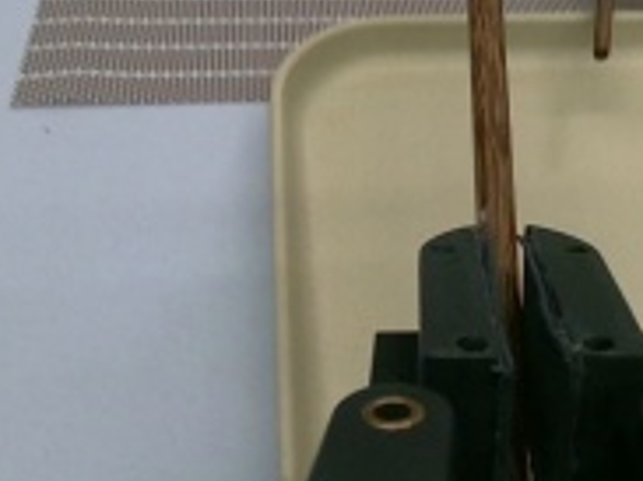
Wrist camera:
Which of these is closer to the viewer: the spot at x=521, y=57 or the spot at x=623, y=268?
Answer: the spot at x=623, y=268
For this image, is the spot at x=142, y=71 less than 0.1 metres away from the camera?
Answer: no
Compute the norm of the vector from the spot at x=623, y=268 to the spot at x=142, y=71. In m, please.
Answer: around 0.145 metres
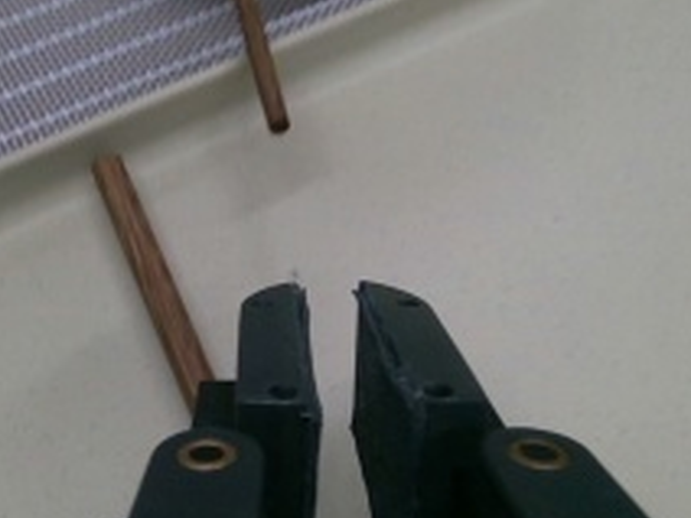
Which of these is closer to the viewer: the spot at x=66, y=118 or the spot at x=89, y=392?
Answer: the spot at x=89, y=392
For this image, is the spot at x=640, y=359 less than 0.3 metres away from the camera?
Answer: yes
Compute the norm of the vector from the spot at x=193, y=382 to the spot at x=484, y=483. In m, please.
Answer: around 0.072 metres
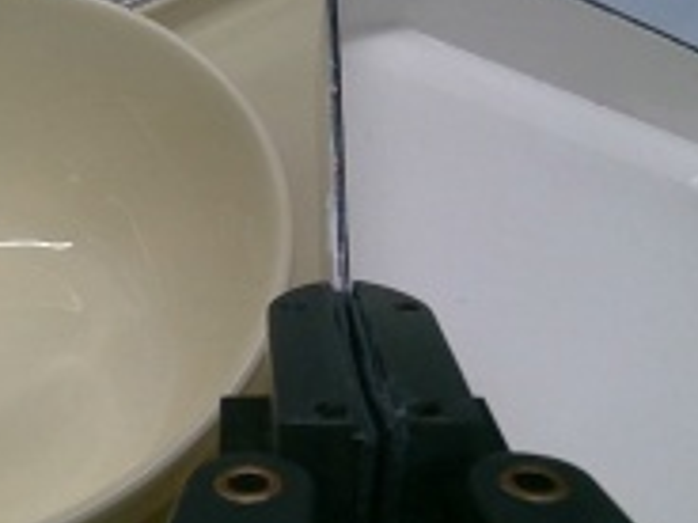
Which of these is closer to the viewer: the spot at x=202, y=483 or the spot at x=654, y=119?
Answer: the spot at x=202, y=483
For this image, is the spot at x=582, y=252 less than 0.1 metres away from the camera?
Answer: no
Compute the norm of the vector from the spot at x=654, y=119 to the spot at x=582, y=252. In m, please.
Answer: around 0.064 metres
